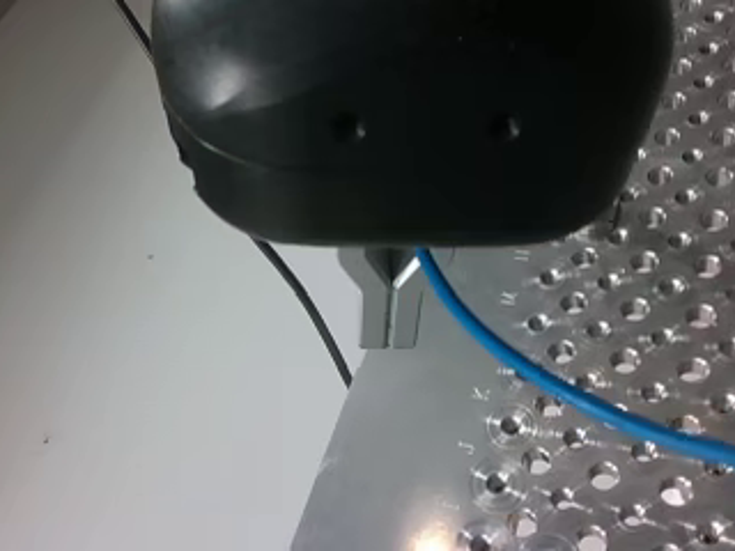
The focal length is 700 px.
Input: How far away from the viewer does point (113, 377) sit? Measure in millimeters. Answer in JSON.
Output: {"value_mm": 1225}
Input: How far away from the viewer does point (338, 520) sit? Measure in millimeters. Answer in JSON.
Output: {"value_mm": 232}
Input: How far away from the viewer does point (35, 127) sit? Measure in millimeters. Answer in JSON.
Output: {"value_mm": 1839}
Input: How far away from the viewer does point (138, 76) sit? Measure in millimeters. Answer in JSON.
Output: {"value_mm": 1802}
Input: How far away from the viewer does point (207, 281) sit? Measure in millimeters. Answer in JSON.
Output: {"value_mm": 1286}
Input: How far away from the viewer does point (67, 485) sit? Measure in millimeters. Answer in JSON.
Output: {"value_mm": 1122}
